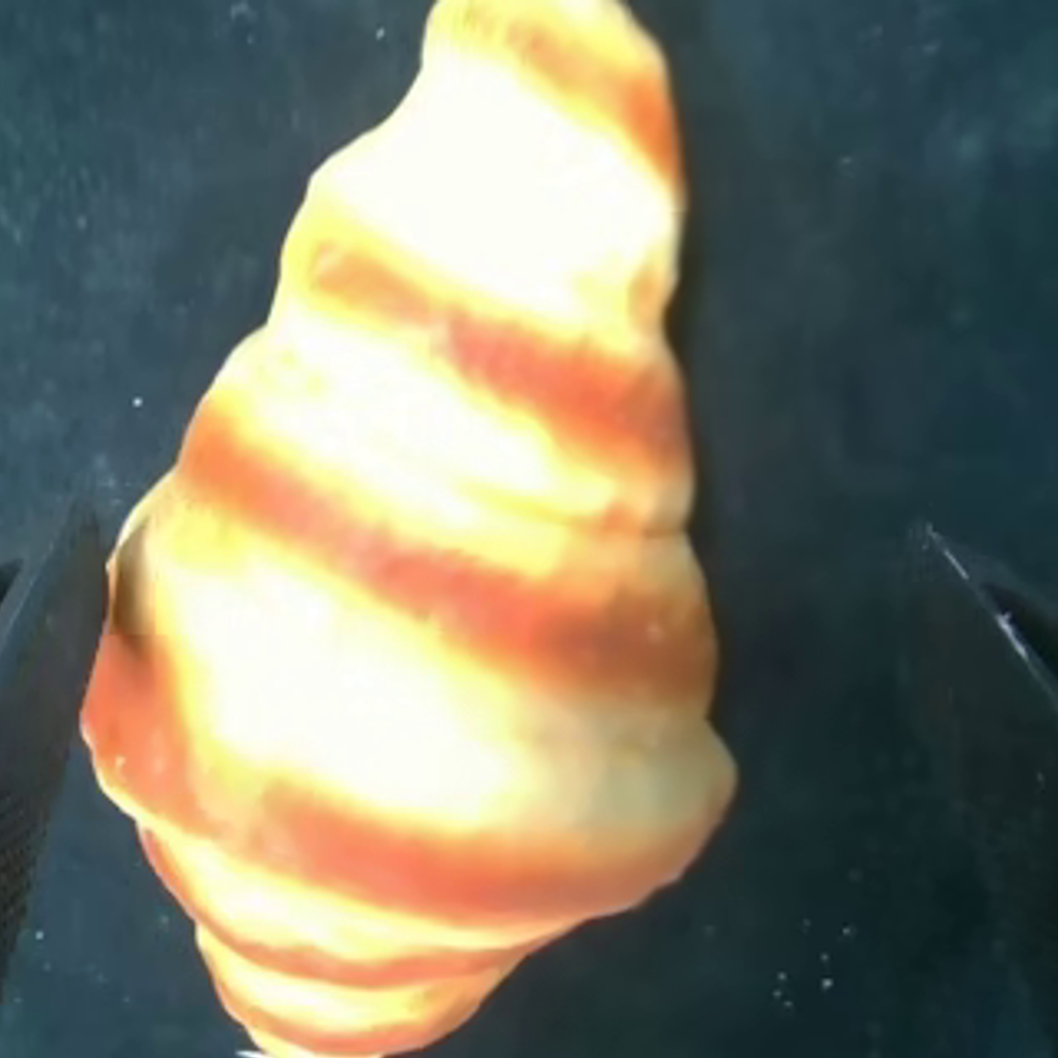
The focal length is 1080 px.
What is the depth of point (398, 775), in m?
0.11
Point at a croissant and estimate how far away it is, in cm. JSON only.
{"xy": [421, 563], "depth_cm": 11.1}
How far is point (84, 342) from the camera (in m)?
0.14
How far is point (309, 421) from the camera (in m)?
0.12
